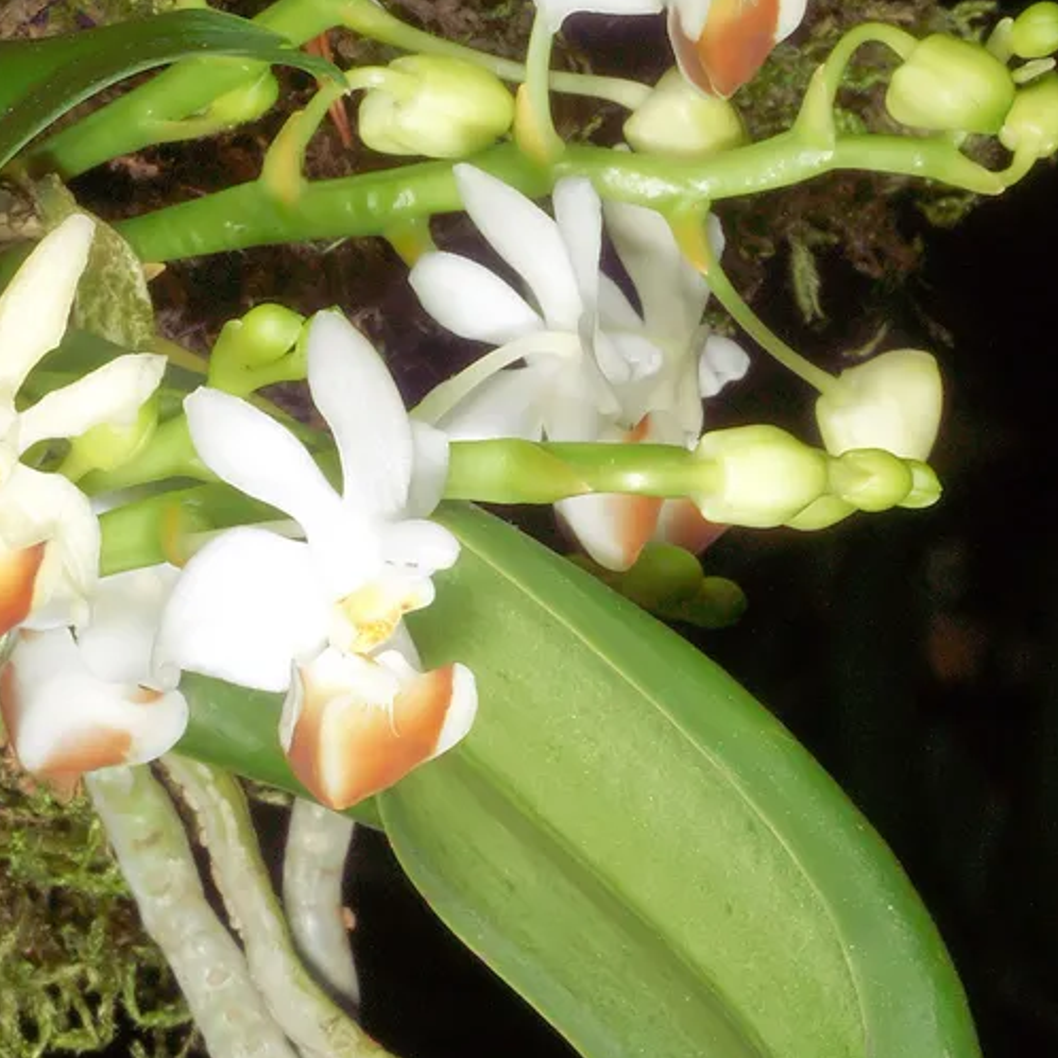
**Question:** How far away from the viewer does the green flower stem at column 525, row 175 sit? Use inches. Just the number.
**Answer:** 4.2

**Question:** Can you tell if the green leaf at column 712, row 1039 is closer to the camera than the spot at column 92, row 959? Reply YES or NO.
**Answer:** YES

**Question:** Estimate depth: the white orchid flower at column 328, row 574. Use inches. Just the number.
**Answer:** 3.6

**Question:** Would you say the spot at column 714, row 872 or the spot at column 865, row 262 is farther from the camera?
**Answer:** spot at column 865, row 262

